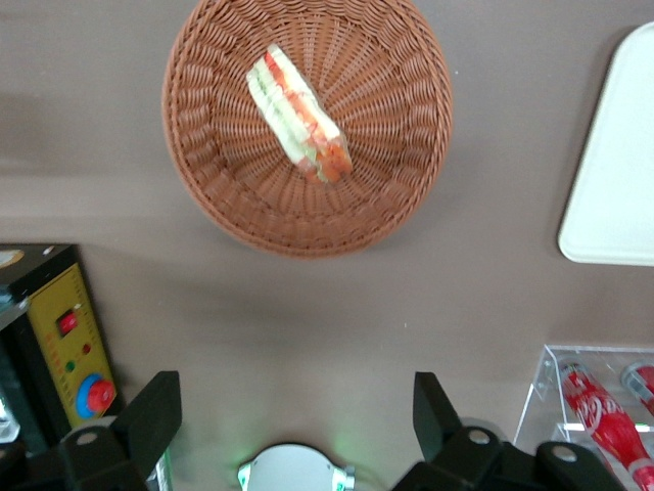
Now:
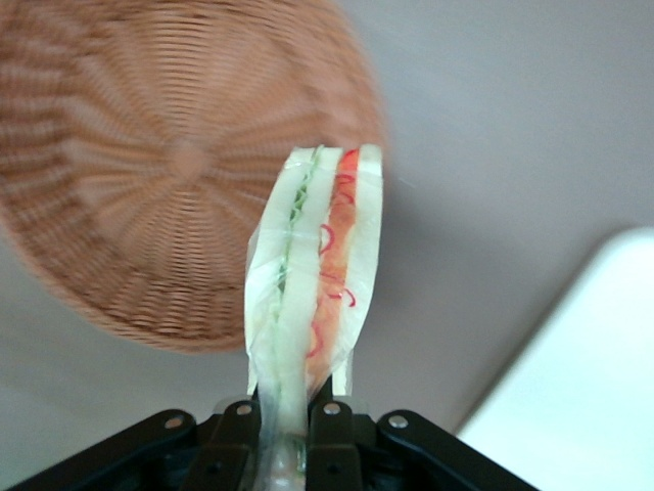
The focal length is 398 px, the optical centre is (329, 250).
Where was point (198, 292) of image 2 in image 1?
[345, 213]
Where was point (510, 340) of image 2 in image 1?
[572, 152]
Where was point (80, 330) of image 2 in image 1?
[269, 282]
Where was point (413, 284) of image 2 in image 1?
[489, 143]
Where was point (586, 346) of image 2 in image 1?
[629, 131]
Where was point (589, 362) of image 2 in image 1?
[635, 142]
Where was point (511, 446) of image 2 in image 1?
[601, 229]
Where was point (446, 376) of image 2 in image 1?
[535, 199]
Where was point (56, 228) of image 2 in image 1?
[242, 209]
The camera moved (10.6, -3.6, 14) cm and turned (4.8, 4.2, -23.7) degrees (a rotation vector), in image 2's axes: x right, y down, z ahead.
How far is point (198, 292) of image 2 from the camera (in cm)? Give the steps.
In image 1: (345, 213)
Lens distortion: small
With the camera's turn undone = (345, 213) rotated by (-4.8, -4.2, 23.7) degrees = (323, 249)
Shift in x = 323 − 198 = 125 px
Pixels from centre = 323 − 329 = -6 px
Depth = (focal length × move right − pixels from centre × move ahead) ÷ shift = (398 × 10.6 − (-6) × 14) ÷ 125 = (4218.8 − (-84)) ÷ 125 = 4302.8 ÷ 125 = 34.4 cm
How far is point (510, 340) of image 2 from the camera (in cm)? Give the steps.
In image 1: (572, 152)
Lens distortion: small
With the camera's turn undone = (572, 152) rotated by (-4.8, -4.2, 23.7) degrees = (544, 283)
Shift in y = 283 − 340 = -57 px
Pixels from centre = 283 − 250 = 33 px
Depth = (focal length × move down − pixels from centre × move ahead) ÷ shift = (398 × (-3.6) − 33 × 14) ÷ (-57) = (-1432.8 − 462) ÷ (-57) = -1894.8 ÷ (-57) = 33.2 cm
